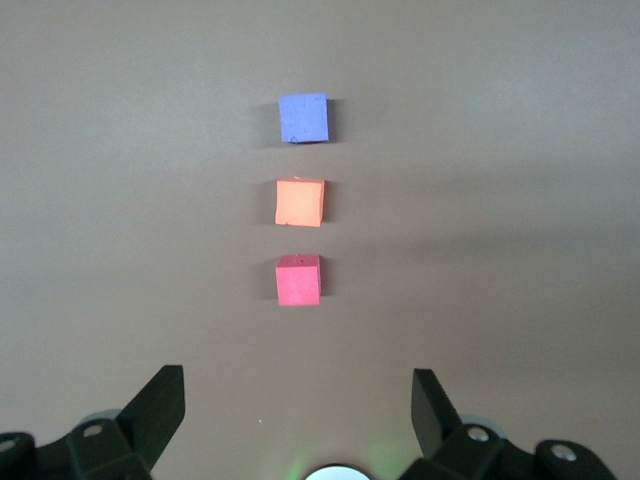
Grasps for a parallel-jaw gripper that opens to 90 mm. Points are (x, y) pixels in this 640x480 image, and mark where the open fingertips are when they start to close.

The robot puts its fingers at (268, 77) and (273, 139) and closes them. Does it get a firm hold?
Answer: No

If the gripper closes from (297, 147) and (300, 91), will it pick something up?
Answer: Yes

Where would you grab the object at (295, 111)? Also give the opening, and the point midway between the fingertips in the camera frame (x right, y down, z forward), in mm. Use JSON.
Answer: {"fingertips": [[276, 122], [335, 117]], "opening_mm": 81, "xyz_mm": [-24, -171, 531]}

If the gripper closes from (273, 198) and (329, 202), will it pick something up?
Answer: Yes

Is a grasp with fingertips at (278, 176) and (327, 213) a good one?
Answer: Yes

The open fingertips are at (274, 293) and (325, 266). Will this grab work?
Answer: Yes

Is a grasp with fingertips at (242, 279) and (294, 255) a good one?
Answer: No

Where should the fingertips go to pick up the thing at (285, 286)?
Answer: [[273, 278], [326, 278]]

